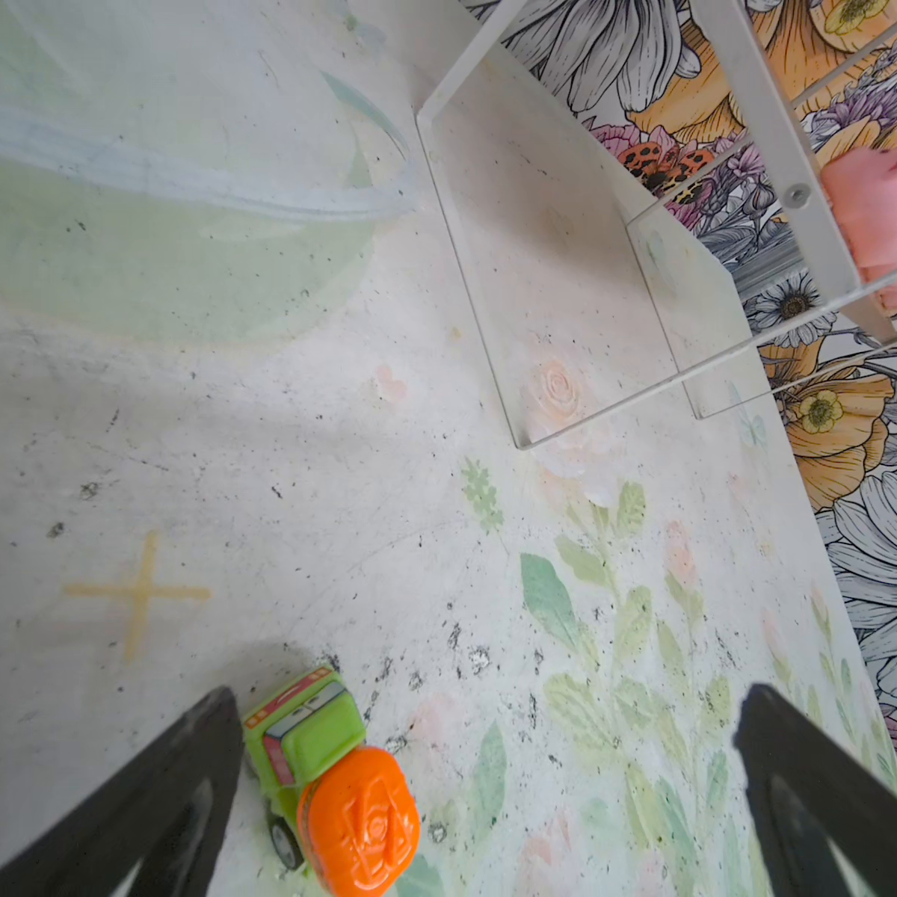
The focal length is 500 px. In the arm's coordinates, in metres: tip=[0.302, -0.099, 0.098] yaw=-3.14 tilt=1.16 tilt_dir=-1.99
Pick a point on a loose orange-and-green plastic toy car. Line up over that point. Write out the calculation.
Loose orange-and-green plastic toy car: at (329, 776)
Spot straight below the gripper: (334, 730)
Offset right in the image ≈ 0.000 m
Offset up in the image ≈ -0.009 m
Image right, in the arm's axes = (cos(yaw), sin(yaw)) = (cos(-3.14), sin(-3.14)) = (-1.000, -0.002)
Image up, in the arm's axes = (-sin(yaw), cos(yaw)) = (0.002, -1.000)
Move = offset right × image right + offset up × image up = 0.000 × (-1.000, -0.002) + (-0.009) × (0.002, -1.000) = (0.000, 0.009) m
New position = tip + move = (0.302, -0.099) + (0.000, 0.009) = (0.302, -0.090) m
Length of the move = √(0.000² + 0.009²) = 0.009 m
Lined up to begin with (within 0.02 m)? 0.009 < 0.02, so yes
